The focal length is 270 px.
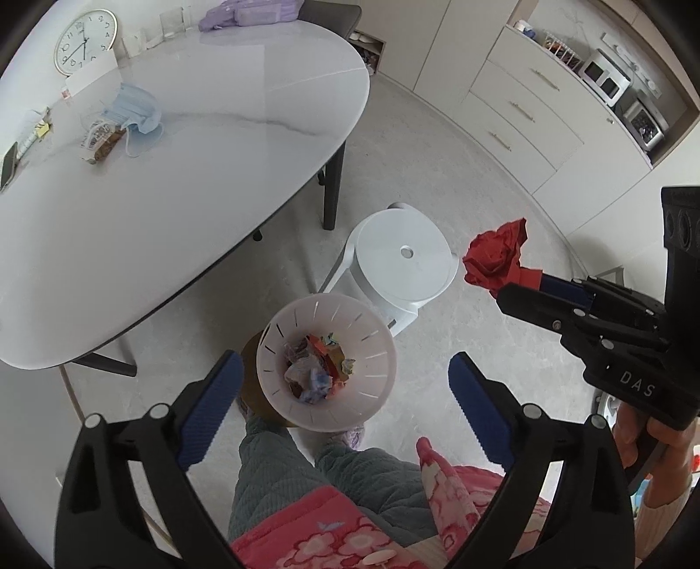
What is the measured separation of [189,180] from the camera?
0.926ft

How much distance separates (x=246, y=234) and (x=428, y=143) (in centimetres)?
164.0

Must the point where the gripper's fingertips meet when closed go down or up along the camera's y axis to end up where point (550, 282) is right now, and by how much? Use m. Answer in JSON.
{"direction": "up", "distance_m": 0.036}

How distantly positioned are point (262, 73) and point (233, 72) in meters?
0.06

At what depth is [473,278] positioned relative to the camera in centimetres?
14.5

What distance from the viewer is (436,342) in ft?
3.51

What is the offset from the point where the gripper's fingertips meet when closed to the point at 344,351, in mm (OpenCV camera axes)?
(2, 132, 533)

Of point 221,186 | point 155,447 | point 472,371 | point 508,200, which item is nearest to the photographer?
point 155,447

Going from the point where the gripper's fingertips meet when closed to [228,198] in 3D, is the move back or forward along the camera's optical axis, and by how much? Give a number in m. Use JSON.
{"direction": "forward", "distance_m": 0.151}

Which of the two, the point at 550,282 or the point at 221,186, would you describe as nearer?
the point at 550,282

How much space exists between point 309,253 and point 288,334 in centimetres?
57.9

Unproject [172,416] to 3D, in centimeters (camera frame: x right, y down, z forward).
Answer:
(-5.5, 4.2, 6.6)

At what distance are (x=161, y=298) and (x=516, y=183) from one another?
6.781ft

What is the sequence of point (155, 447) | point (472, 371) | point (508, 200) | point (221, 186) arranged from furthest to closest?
point (508, 200) > point (221, 186) > point (472, 371) > point (155, 447)

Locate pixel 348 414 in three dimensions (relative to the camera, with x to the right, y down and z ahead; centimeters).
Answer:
(0.7, 25.1, 48.1)

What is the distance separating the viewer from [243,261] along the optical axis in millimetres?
1048

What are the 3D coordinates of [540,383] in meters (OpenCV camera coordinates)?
(1.043, 0.521, 1.082)

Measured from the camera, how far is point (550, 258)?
137.5 centimetres

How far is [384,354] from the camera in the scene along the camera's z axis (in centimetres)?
52.0

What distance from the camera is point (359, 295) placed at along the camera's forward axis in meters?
1.10

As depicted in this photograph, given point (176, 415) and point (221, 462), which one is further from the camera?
point (221, 462)

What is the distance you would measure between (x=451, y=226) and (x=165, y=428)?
1.42 meters

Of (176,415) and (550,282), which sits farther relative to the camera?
(550,282)

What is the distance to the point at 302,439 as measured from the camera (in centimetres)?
86.1

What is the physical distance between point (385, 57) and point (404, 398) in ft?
7.75

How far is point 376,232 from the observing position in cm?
67.5

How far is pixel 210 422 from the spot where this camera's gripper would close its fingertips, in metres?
0.07
